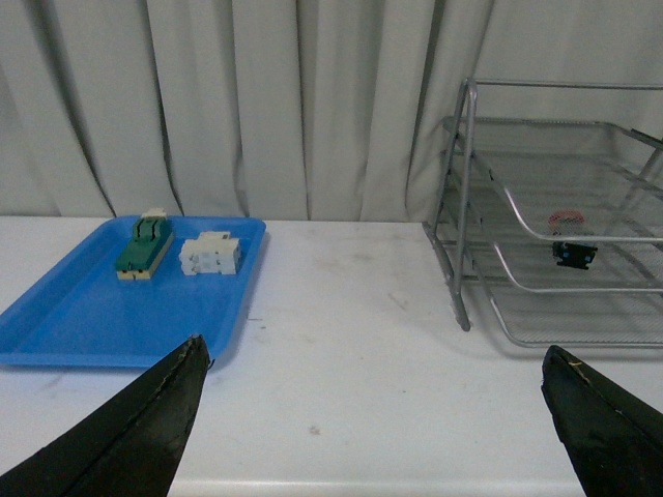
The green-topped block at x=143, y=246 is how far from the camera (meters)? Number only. 0.591
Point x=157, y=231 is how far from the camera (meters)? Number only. 0.613
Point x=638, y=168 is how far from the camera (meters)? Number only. 0.595
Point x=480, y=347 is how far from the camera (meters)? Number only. 0.474
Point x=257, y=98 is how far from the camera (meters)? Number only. 0.606
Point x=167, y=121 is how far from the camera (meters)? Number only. 0.626
